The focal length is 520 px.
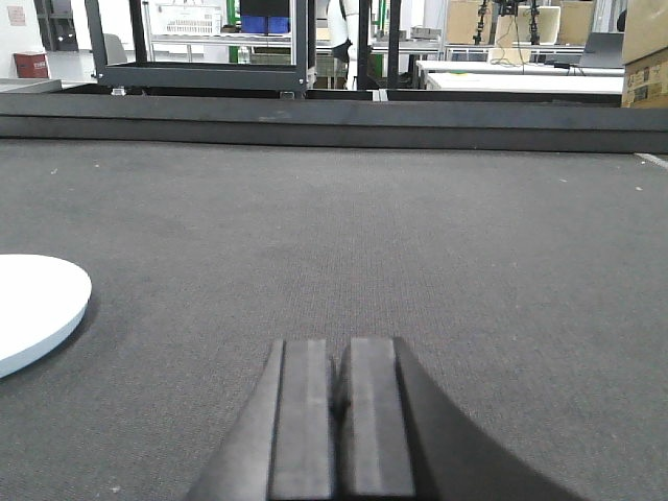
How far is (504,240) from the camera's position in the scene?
578mm

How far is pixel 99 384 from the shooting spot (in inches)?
13.57

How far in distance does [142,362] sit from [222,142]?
64.7 centimetres

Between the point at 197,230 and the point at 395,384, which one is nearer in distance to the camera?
the point at 395,384

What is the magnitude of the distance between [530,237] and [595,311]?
0.159 m

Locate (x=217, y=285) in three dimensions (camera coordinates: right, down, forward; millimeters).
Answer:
(-106, 48, 473)

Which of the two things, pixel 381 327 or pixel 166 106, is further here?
pixel 166 106

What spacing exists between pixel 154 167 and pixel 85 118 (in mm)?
248

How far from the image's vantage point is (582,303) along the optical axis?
1.493 feet

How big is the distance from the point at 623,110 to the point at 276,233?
713mm

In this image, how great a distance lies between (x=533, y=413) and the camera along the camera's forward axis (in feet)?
1.074

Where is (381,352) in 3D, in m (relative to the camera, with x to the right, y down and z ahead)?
(0.010, 0.025, 0.107)

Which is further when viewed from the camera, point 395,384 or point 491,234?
point 491,234

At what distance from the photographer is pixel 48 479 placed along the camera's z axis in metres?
0.273

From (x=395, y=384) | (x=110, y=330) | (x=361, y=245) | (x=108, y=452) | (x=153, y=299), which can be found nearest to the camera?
(x=395, y=384)

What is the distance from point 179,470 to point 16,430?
0.107 m

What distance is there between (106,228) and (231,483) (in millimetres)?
562

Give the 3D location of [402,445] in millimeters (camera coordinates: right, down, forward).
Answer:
(11, 34, 82)

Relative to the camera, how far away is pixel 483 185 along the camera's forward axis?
2.498ft

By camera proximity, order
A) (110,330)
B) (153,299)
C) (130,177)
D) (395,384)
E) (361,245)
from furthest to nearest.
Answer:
(130,177) → (361,245) → (153,299) → (110,330) → (395,384)

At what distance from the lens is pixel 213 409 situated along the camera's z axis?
0.324 meters

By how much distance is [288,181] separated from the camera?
765 mm

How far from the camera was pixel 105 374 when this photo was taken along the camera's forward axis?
1.164 feet
